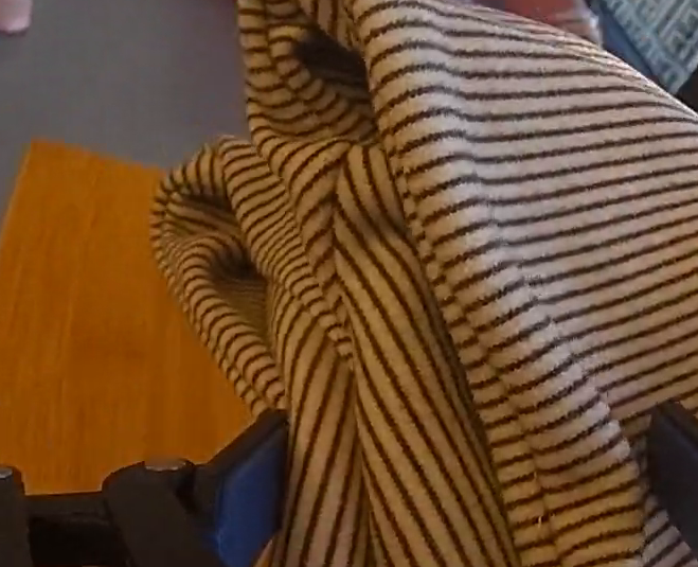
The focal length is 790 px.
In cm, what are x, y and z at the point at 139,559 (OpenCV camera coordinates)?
(-2.3, 2.9, 7.8)

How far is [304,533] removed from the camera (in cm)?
12.2

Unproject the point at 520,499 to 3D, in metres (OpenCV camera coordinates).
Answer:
(0.025, 0.033, 0.116)

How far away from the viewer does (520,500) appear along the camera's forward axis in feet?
0.380

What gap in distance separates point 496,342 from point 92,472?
12.8 cm

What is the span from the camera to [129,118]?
1.145 meters

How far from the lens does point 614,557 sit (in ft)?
0.381

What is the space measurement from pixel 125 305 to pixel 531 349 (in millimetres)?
159

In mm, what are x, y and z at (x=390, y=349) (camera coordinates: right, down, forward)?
(6, 10, 122)

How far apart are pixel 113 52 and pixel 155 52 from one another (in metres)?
0.080

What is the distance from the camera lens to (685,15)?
5.052 ft

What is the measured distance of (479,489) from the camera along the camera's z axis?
0.118 metres

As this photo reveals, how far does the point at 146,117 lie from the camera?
1164 mm

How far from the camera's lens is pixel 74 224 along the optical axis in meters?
0.256

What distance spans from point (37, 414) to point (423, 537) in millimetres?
129

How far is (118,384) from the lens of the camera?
0.726 feet
